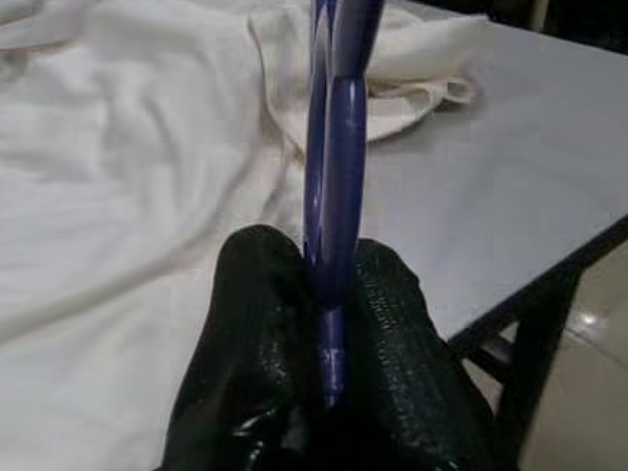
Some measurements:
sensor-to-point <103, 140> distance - 28.2 cm
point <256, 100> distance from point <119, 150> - 7.1 cm
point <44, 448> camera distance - 16.0 cm
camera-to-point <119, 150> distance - 27.2 cm
